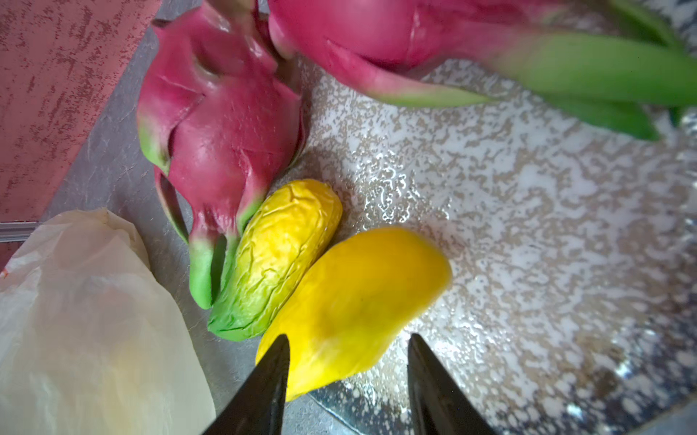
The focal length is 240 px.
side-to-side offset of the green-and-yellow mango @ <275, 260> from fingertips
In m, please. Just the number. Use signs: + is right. -0.039
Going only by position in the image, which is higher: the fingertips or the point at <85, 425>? The fingertips.
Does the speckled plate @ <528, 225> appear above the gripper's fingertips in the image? Yes.
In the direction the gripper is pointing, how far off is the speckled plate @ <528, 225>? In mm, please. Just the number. 40
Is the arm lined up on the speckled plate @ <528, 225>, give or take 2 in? No.
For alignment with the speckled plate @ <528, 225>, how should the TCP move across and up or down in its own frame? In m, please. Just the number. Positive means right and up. 0.087, 0.031
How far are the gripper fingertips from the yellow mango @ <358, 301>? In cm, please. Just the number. 2.0
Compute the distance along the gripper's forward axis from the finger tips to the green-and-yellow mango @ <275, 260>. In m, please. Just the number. 0.049
